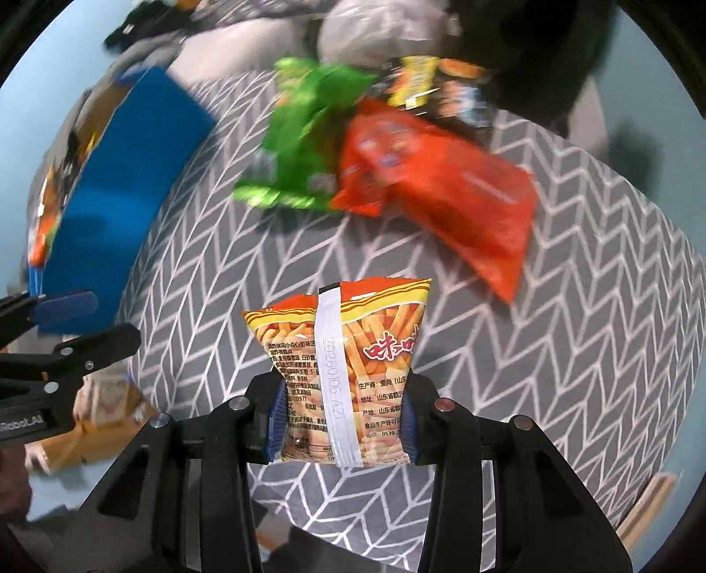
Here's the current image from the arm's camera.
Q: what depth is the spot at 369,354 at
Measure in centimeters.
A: About 8.9 cm.
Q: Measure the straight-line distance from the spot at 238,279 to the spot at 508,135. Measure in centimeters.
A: About 24.5 cm.
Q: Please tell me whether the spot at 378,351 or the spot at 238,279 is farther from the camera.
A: The spot at 238,279.
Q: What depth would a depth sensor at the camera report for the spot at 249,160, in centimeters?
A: About 21.9 cm.
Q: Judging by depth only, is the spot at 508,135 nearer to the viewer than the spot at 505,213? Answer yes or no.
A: No.
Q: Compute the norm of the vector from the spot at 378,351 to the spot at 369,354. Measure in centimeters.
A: About 0.3 cm.
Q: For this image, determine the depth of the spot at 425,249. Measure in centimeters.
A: About 16.9 cm.
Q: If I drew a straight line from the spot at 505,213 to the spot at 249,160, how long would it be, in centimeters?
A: About 21.1 cm.
